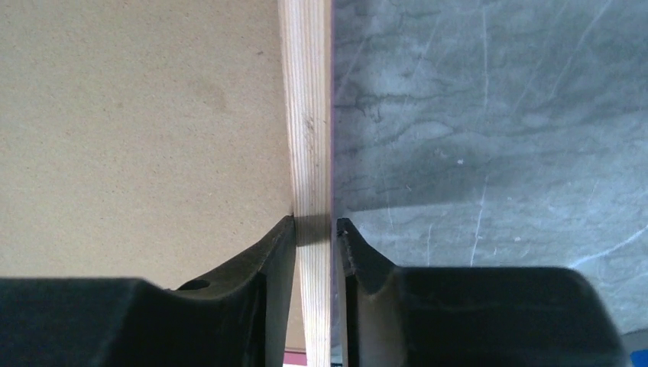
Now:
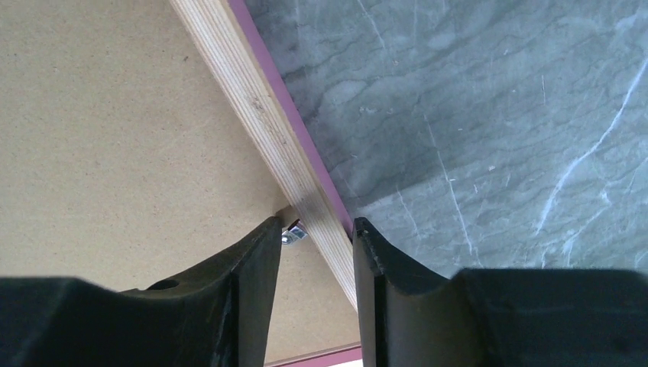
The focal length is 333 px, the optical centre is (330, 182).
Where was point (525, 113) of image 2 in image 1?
[568, 205]
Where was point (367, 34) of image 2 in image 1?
[477, 90]
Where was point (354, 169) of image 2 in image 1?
[402, 199]
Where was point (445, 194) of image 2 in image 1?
[468, 247]
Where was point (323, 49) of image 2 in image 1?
[432, 86]
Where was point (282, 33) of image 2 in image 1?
[403, 58]
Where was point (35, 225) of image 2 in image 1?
[58, 140]
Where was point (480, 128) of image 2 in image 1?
[526, 203]
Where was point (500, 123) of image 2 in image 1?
[544, 205]
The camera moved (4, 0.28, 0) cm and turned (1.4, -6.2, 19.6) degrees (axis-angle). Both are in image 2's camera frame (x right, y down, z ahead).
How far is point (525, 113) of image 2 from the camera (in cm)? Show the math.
Match in image 1: (568, 205)
Lens distortion: small
Without the rotation = (568, 205) rotated by (-1.4, 6.2, -19.6) degrees = (621, 121)
Parallax in x = 621 − 525 = 96 px
Pixels from centre = 621 − 330 = 291 px
Depth = (focal length × move right − pixels from centre × move ahead) / parallax = (333 × 4 − 291 × 0) / 96 = (1332 − 0) / 96 = 1332 / 96 = 13.9 cm
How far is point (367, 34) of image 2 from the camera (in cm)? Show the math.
Match in image 1: (477, 90)
Lens distortion: small
Without the rotation = (477, 90) rotated by (-1.4, 6.2, -19.6) degrees = (479, 42)
Parallax in x = 479 − 367 = 112 px
Pixels from centre = 479 − 330 = 149 px
Depth = (focal length × move right − pixels from centre × move ahead) / parallax = (333 × 4 − 149 × 0) / 112 = (1332 − 0) / 112 = 1332 / 112 = 11.9 cm
